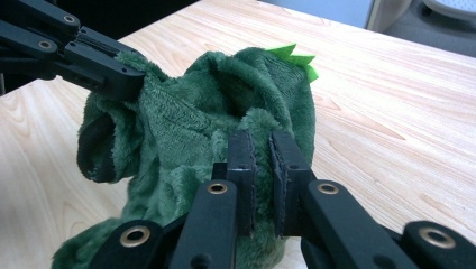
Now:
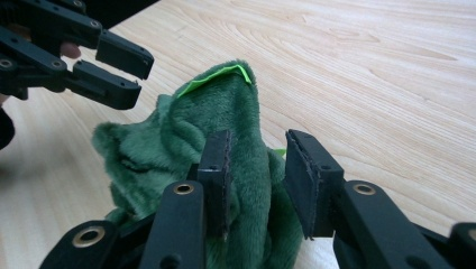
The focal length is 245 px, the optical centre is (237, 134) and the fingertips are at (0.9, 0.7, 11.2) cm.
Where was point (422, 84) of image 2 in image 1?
[374, 163]
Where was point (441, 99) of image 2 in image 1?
[389, 182]
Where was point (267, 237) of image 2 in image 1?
out of view
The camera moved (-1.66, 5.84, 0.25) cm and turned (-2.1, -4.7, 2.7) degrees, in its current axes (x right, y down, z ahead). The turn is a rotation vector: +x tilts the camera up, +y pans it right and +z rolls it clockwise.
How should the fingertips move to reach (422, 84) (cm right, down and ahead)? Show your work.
In image 1: (374, 163)
Lens distortion: small
With the camera's turn undone = (374, 163) rotated by (2.1, 4.7, -2.7) degrees = (402, 148)
Parallax in y = 148 - 84 = 64 px
Pixels from centre = 148 - 134 = 14 px
Depth = (focal length × move down - pixels from centre × move ahead) / parallax = (245 × 5.84 - 14 × 0.25) / 64 = (1430.8 - 3.5) / 64 = 1427.3 / 64 = 22.3 cm
Right of the camera ≈ 17.1 cm
Down from the camera ≈ -4.6 cm
From the fingertips = (right, down, depth) - fingertips = (17.1, -4.6, 22.3) - (0.9, 0.7, 11.2) = (16.2, -5.3, 11.1) cm
Between the fingers? no
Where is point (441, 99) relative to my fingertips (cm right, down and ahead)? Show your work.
In image 1: (389, 182)
Lens distortion: small
With the camera's turn undone = (389, 182) rotated by (2.1, 4.7, -2.7) degrees = (419, 167)
Parallax in y = 167 - 99 = 68 px
Pixels from centre = 167 - 134 = 33 px
Depth = (focal length × move down - pixels from centre × move ahead) / parallax = (245 × 5.84 - 33 × 0.25) / 68 = (1430.8 - 8.25) / 68 = 1422.55 / 68 = 20.9 cm
Right of the camera ≈ 17.6 cm
Down from the camera ≈ -3.0 cm
From the fingertips = (right, down, depth) - fingertips = (17.6, -3.0, 20.9) - (0.9, 0.7, 11.2) = (16.7, -3.7, 9.7) cm
Between the fingers? no
